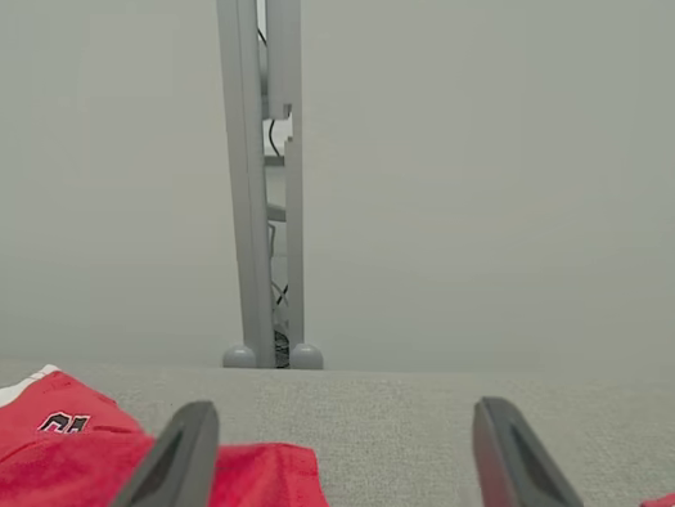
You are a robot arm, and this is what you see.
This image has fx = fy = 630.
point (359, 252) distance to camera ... 69 centimetres.
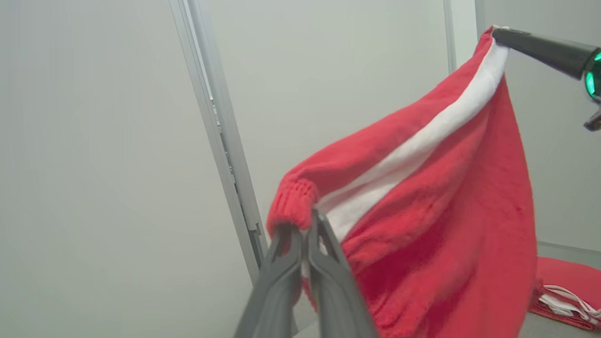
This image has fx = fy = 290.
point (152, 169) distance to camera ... 61 centimetres.
